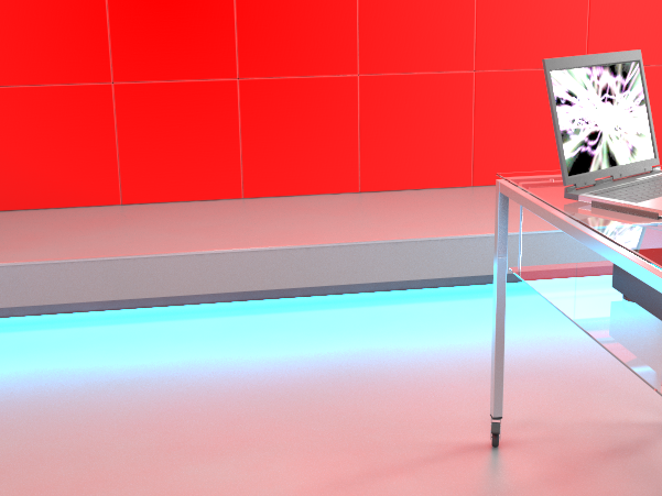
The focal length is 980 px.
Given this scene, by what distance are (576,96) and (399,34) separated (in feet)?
6.87

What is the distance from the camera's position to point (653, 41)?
422 centimetres

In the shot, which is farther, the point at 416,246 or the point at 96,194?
the point at 96,194

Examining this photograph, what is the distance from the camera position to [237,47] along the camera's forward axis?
3935 millimetres

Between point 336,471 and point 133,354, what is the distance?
3.29ft

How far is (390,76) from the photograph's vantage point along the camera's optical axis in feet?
13.3

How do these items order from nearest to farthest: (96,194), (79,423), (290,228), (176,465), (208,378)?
(176,465) → (79,423) → (208,378) → (290,228) → (96,194)

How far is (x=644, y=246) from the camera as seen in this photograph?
1.65 metres

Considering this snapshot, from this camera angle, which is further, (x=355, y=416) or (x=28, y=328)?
(x=28, y=328)

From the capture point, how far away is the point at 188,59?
3.91 meters

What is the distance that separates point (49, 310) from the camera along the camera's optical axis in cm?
348

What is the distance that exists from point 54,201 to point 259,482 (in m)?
2.07

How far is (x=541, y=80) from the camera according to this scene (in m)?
4.18

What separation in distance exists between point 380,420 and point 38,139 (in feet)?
6.71

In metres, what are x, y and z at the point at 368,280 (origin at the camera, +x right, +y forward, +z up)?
(0.13, 3.44, -0.12)

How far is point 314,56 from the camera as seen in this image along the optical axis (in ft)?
13.1

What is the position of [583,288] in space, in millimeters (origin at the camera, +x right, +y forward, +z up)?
(547, 2115, -88)

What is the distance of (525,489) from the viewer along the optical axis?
88.1 inches

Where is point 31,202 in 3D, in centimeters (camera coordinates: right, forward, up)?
(-121, 396, 18)

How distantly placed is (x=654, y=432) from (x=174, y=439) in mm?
1230

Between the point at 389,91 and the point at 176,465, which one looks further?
the point at 389,91

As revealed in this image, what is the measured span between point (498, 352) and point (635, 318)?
51cm

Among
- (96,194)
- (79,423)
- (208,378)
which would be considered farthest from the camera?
(96,194)
